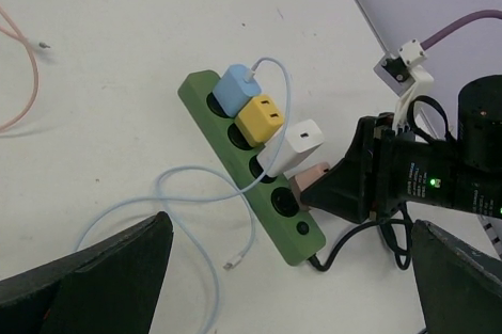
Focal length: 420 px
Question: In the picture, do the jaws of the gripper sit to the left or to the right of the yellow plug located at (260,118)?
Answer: Right.

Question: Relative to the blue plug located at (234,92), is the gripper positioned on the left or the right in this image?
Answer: Right.

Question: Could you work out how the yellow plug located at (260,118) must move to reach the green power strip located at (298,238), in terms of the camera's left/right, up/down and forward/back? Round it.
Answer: Right by 4 centimetres, down by 13 centimetres, forward by 1 centimetre.

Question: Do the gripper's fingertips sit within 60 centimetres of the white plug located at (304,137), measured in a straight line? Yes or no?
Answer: Yes.

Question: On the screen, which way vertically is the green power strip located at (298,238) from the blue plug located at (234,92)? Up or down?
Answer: Down.

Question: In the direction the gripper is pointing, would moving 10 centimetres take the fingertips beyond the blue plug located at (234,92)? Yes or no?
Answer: No.

